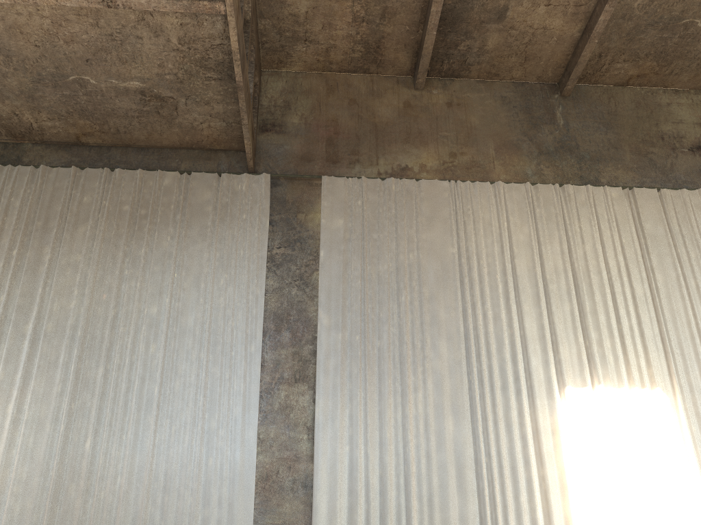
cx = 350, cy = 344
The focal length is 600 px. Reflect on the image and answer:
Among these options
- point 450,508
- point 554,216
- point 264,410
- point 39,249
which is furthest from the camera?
point 554,216

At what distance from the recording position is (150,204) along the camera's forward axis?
36.2 feet

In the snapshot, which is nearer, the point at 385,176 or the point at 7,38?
the point at 7,38

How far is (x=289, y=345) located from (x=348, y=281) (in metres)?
1.58

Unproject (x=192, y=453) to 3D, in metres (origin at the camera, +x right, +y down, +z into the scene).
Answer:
(-2.44, 1.69, 9.27)

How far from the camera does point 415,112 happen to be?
1257 centimetres

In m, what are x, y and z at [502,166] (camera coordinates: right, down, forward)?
(3.06, -3.58, 12.15)

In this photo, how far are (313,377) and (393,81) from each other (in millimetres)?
6982

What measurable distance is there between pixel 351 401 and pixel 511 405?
2630 mm

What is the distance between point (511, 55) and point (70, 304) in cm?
995

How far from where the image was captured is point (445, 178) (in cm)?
1194

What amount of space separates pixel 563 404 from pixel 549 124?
6.27m

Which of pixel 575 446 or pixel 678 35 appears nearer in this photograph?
pixel 575 446

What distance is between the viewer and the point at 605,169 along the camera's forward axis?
40.4 ft

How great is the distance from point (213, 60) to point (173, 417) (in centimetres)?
587

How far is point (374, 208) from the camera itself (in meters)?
11.3

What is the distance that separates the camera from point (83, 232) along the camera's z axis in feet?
35.2

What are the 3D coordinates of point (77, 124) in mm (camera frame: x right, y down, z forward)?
(-5077, -4084, 11168)

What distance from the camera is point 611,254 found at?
37.0 ft

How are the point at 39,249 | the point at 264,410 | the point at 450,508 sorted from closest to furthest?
the point at 450,508 < the point at 264,410 < the point at 39,249

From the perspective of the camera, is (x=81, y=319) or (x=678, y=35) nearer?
(x=81, y=319)

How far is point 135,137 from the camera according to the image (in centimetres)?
1151

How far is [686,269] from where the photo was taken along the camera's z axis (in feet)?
36.9
